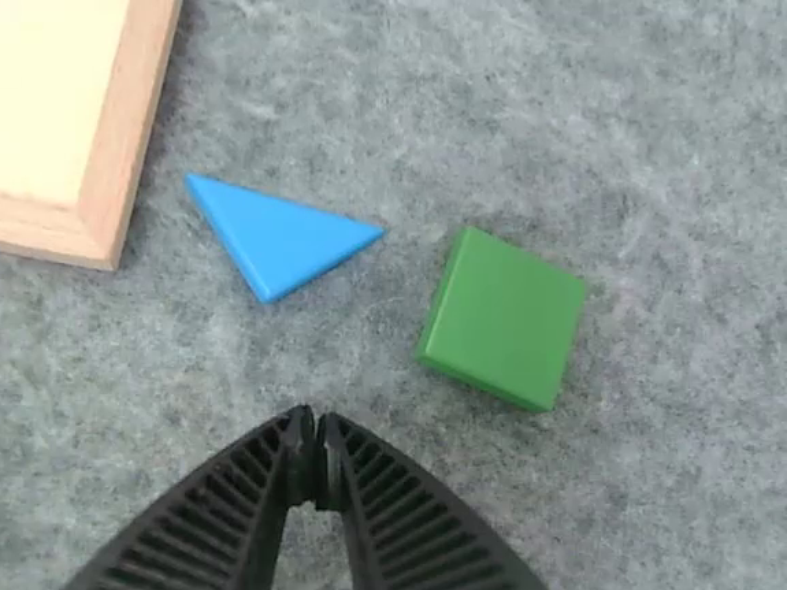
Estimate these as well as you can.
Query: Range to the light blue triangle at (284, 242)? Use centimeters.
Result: Maybe 14.4 centimeters.
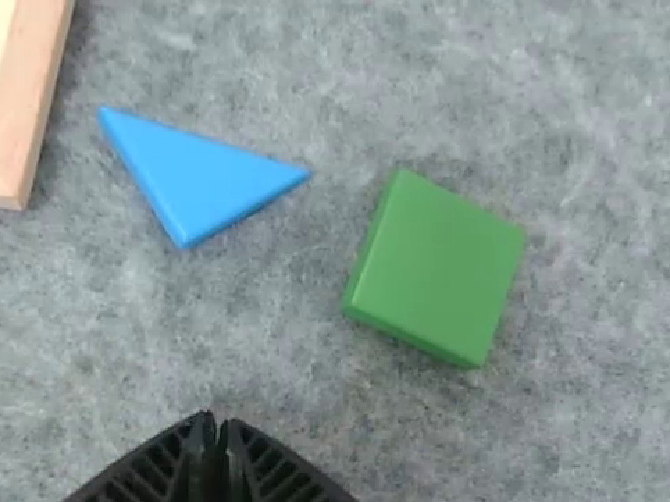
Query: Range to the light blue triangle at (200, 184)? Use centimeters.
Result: Maybe 13.7 centimeters.
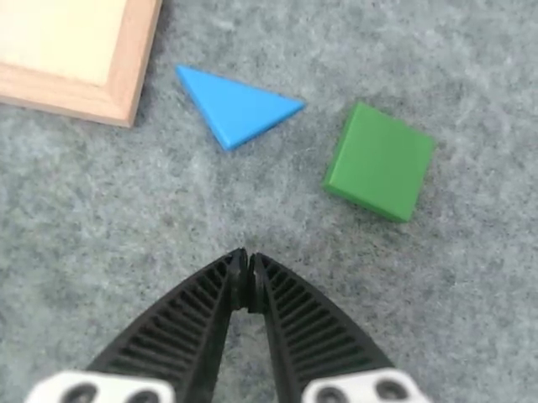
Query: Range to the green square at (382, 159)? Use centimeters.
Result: Maybe 14.5 centimeters.
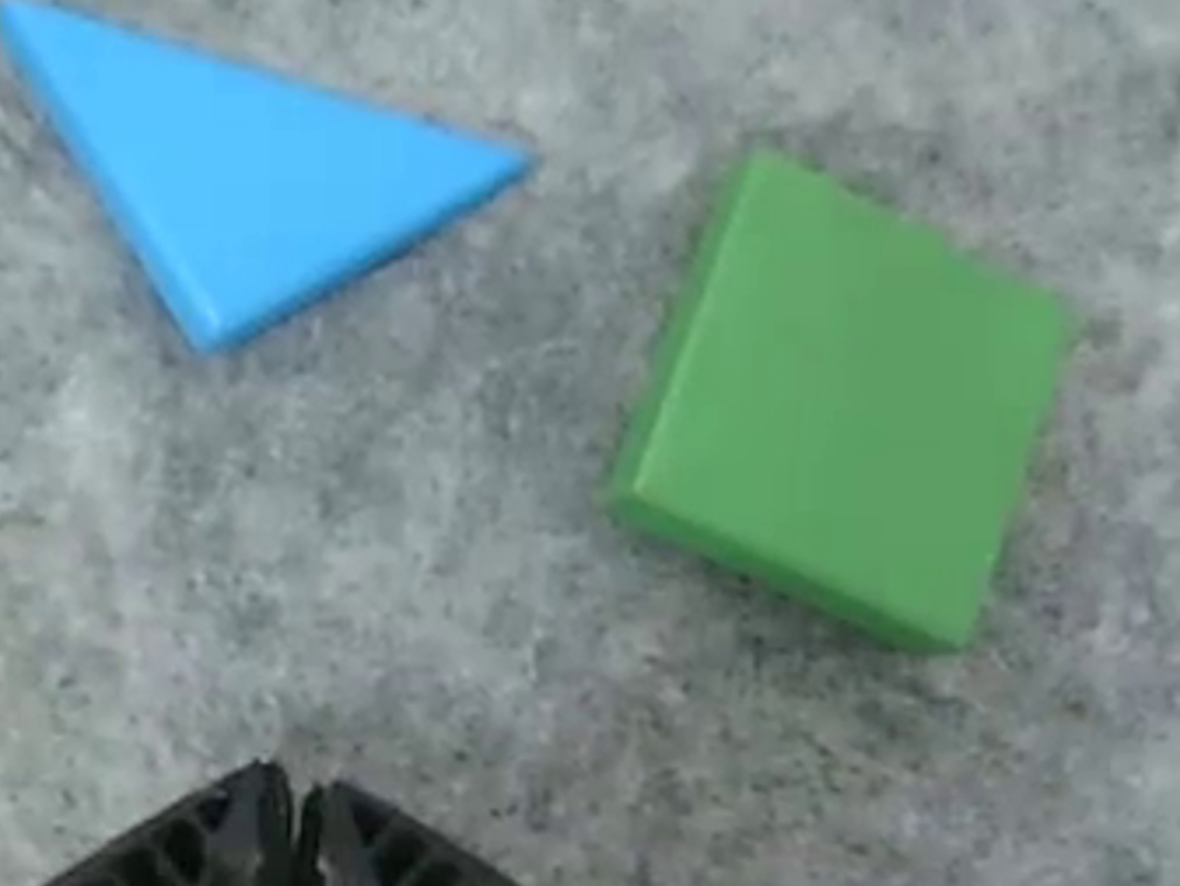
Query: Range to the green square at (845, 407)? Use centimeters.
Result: Maybe 14.4 centimeters.
